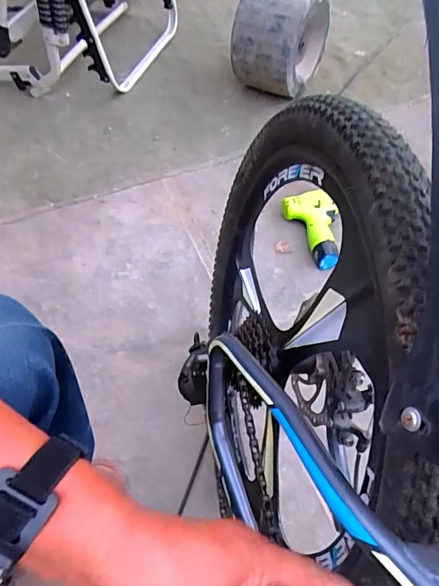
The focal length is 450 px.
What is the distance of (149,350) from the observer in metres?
0.814

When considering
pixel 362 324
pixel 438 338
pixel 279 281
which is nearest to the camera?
pixel 438 338

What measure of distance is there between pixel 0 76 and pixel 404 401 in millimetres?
1396

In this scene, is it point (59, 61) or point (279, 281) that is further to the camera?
point (59, 61)

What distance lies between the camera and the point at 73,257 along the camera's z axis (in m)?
0.943

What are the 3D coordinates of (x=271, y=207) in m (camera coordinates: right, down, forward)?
(0.109, -0.177, 0.942)

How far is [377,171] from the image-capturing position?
0.970 ft

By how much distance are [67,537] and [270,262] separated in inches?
27.64

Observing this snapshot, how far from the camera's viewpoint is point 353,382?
17.65 inches

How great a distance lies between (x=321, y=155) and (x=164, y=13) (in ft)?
3.512

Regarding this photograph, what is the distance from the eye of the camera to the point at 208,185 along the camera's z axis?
0.992m

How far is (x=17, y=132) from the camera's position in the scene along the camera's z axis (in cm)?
116.4

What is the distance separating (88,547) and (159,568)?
0.039 metres

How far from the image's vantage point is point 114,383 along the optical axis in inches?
30.88

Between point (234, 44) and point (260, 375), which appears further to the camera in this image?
point (234, 44)

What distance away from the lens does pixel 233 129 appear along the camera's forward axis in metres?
1.059

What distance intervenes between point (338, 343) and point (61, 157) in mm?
954

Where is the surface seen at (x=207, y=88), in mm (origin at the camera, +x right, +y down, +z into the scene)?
(-28, -504, 1129)

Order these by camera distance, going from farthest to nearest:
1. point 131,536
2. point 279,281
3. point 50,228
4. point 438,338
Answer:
point 50,228 > point 279,281 > point 131,536 > point 438,338

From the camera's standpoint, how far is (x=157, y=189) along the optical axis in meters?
1.025

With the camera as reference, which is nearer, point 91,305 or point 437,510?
point 437,510

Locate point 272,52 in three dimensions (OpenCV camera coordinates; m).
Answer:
(0.111, -0.502, 0.955)

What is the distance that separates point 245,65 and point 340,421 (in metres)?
0.881
